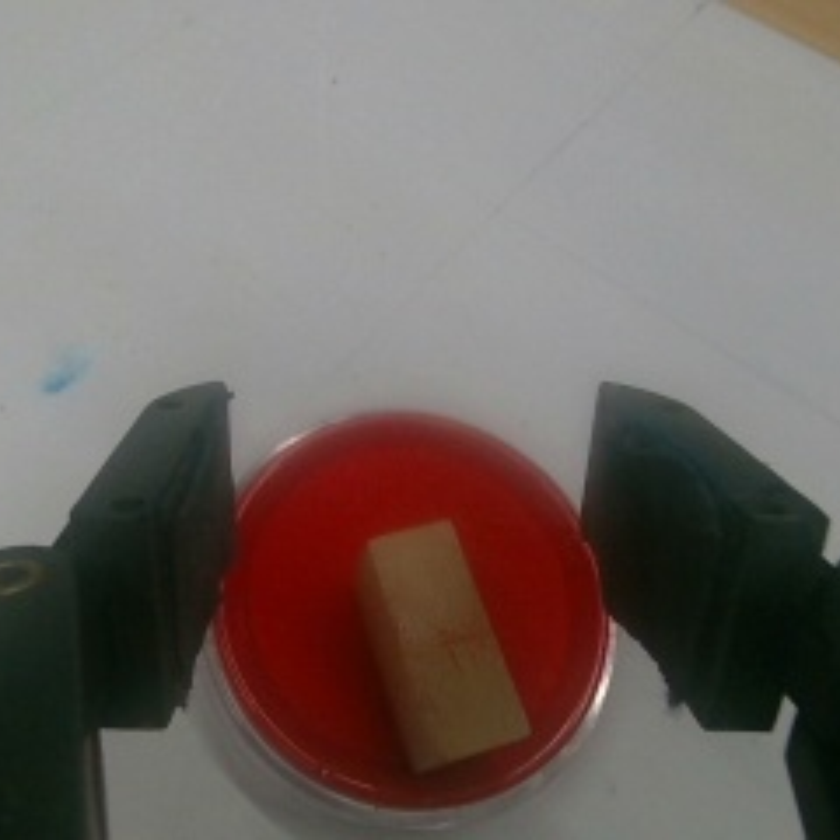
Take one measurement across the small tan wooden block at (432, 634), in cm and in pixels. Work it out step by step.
True span ≈ 3.4 cm
Edge pixels: (399, 534), (472, 753)
Apparent span = √((472 − 399)² + (753 − 534)²) = 231 px
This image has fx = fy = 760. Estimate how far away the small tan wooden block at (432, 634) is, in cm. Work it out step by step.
Distance = focal length × true span / apparent span = 760 × 3.4 / 231 = 11.2 cm
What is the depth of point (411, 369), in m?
0.187
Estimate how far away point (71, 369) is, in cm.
17.7
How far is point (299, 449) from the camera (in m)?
0.155
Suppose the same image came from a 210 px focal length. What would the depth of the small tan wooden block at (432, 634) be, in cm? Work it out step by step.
Distance = focal length × true span / apparent span = 210 × 3.4 / 231 = 3.1 cm
